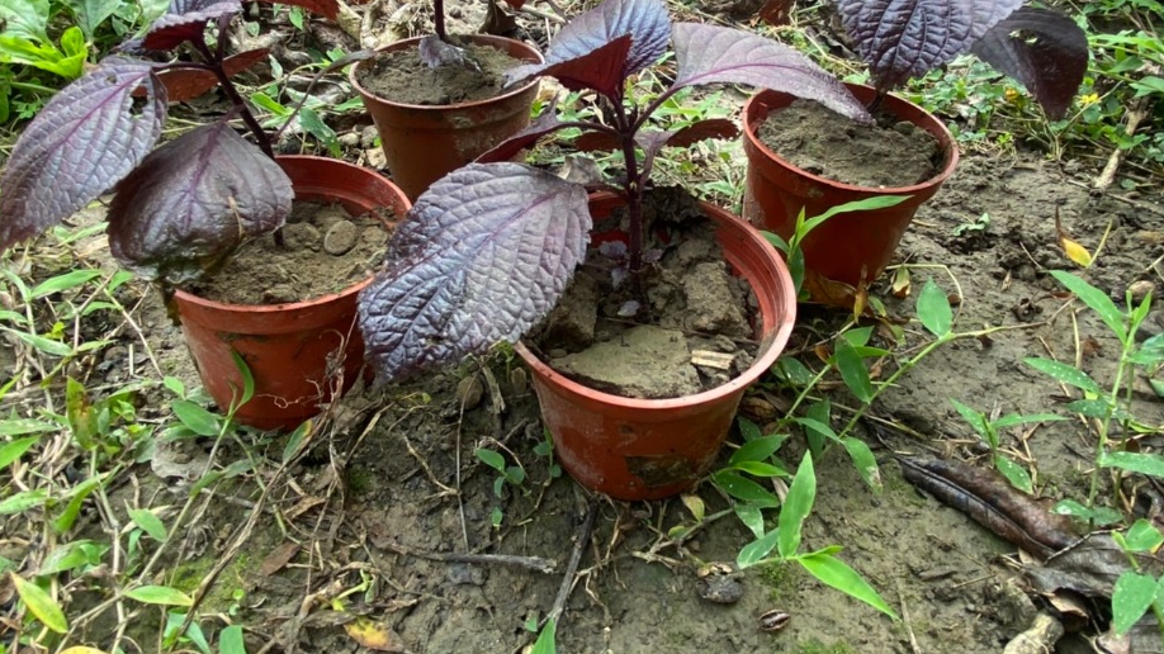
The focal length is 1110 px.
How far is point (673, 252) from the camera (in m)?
0.557
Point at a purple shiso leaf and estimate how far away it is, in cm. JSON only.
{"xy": [473, 266], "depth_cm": 45.6}
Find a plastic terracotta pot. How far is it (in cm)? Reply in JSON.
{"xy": [671, 425], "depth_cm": 49.6}
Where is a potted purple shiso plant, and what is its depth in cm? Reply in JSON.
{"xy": [204, 193], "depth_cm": 49.3}
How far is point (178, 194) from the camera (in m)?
0.493
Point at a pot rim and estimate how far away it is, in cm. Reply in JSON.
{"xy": [714, 391], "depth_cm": 47.7}
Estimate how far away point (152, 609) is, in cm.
50.4
